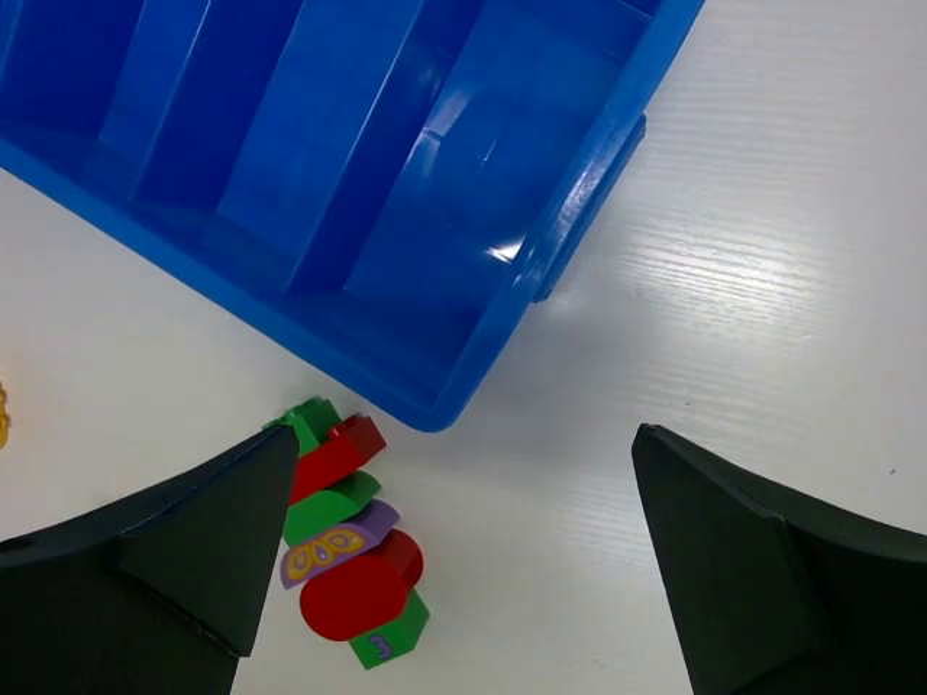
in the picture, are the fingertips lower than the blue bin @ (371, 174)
Yes.
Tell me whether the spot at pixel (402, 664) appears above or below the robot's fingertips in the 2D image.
The spot at pixel (402, 664) appears below the robot's fingertips in the 2D image.
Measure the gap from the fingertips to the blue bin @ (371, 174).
Estimated at 0.156 m.
